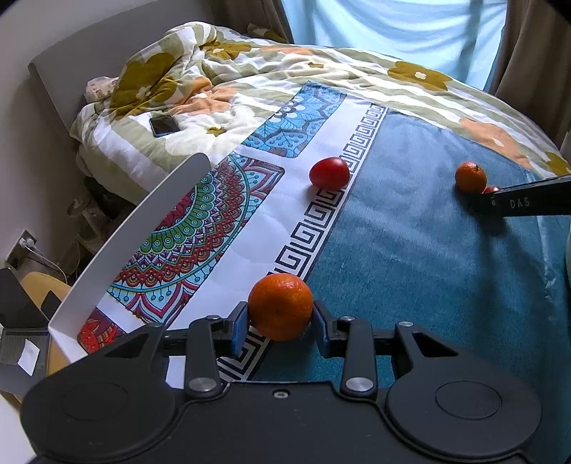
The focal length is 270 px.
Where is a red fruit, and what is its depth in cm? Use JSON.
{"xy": [330, 173], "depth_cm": 21.6}
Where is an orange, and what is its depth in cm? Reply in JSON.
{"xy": [280, 302], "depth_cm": 13.2}
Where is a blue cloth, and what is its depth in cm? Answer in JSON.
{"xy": [486, 284], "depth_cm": 17.0}
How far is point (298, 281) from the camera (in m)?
0.141
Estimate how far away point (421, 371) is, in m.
0.062
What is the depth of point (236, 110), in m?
0.704
